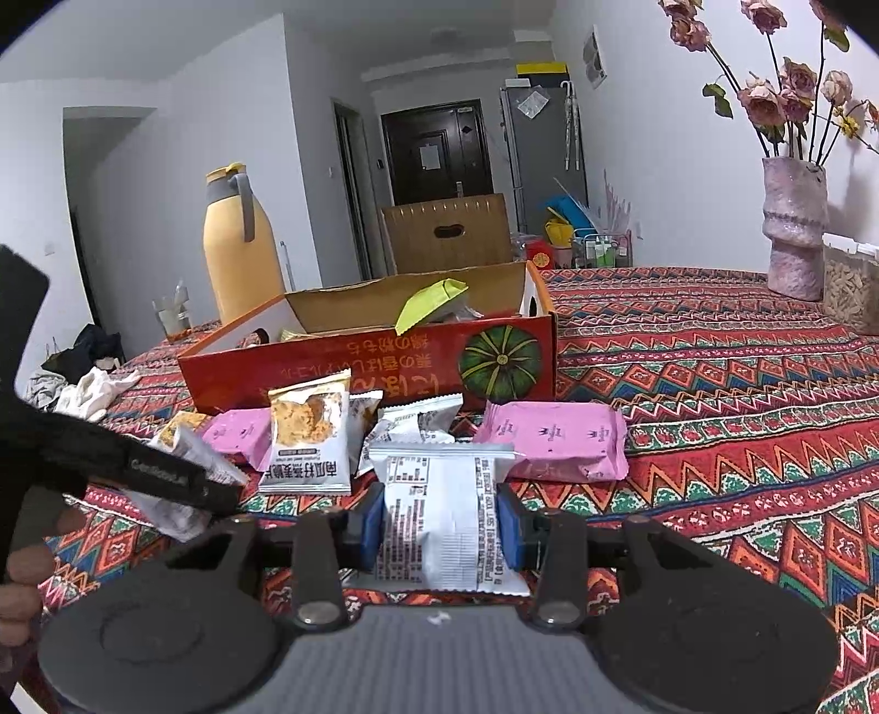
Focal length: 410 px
> Left or right: which way does the pink packet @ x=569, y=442 travel to reach the box @ x=358, y=318 in this shot?
Left
> In comparison to the box @ x=358, y=318, how is the pink packet placed relative to the camera: farther or closer?
Closer
> Moving the box @ x=358, y=318 toward the pink packet: up or down, as seen in the picture?
Down
